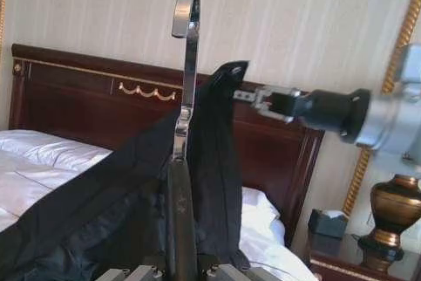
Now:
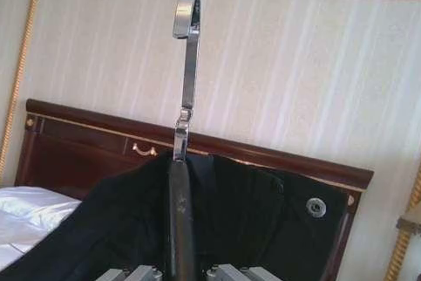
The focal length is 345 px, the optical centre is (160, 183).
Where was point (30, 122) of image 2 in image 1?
[17, 67]
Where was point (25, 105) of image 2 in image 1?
[11, 50]
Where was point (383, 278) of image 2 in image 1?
[346, 193]
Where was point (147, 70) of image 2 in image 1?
[129, 8]
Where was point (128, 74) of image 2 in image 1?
[110, 13]
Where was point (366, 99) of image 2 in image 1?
[336, 29]
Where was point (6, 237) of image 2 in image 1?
[10, 168]
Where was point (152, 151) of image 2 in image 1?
[137, 89]
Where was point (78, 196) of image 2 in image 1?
[71, 137]
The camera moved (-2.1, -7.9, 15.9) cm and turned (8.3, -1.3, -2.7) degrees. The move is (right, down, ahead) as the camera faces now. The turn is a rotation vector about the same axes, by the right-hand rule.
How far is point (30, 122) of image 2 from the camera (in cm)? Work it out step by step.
Match in image 1: (17, 67)
Lens distortion: small
Without the rotation = (17, 67) rotated by (-8.3, 1.3, 2.7) degrees = (35, 115)
Shift in y = 115 − 122 = -7 px, too small to triangulate
Depth ≈ 217.0 cm
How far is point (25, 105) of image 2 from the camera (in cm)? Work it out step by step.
Match in image 1: (11, 50)
Lens distortion: small
Without the rotation = (11, 50) rotated by (-8.3, 1.3, 2.7) degrees = (31, 99)
Shift in x = 31 − 25 = 6 px, too small to triangulate
Depth ≈ 228.9 cm
